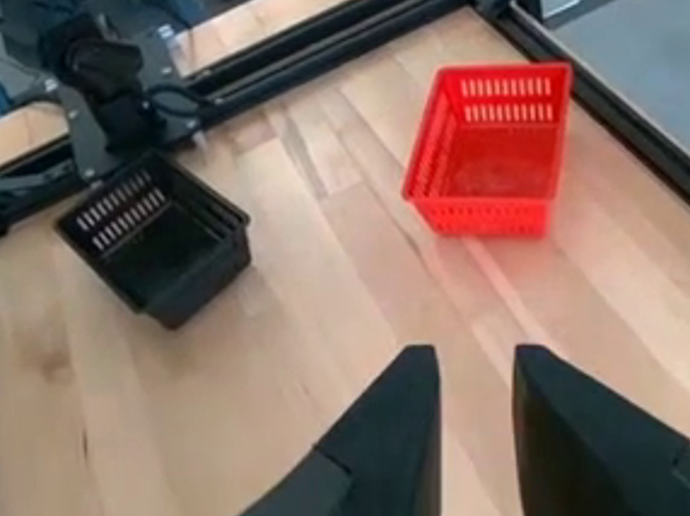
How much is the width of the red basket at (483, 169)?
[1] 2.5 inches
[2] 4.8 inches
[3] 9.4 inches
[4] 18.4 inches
2
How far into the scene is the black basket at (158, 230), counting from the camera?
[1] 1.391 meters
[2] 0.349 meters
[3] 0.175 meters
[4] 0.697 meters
4
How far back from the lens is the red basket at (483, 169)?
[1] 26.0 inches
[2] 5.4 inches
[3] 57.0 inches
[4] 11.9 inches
1
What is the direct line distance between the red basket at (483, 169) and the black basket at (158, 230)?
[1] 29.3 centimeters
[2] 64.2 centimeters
1
